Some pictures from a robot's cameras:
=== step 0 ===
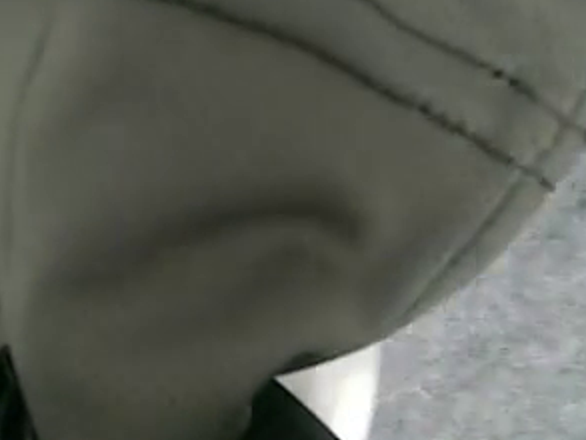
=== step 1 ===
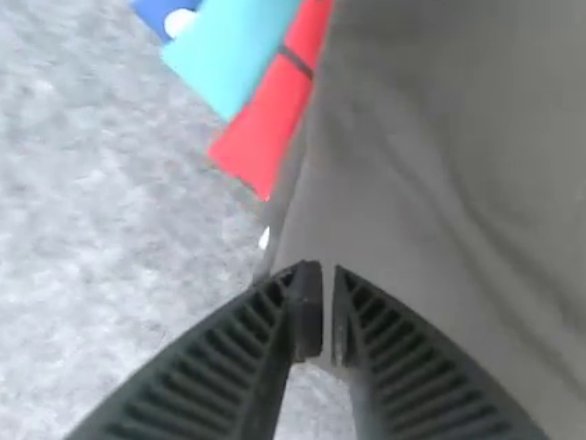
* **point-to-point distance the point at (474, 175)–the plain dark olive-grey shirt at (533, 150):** 0.9 inches
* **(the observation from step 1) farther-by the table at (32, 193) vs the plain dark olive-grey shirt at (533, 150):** 2.3 inches
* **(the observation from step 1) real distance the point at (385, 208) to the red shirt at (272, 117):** 2.1 inches
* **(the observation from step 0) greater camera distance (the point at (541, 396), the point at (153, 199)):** the point at (541, 396)
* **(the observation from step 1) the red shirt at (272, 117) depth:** 8.4 inches
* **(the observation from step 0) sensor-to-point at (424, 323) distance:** 9.8 inches
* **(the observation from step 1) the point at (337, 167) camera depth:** 8.9 inches
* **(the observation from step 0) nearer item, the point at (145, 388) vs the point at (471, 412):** the point at (145, 388)
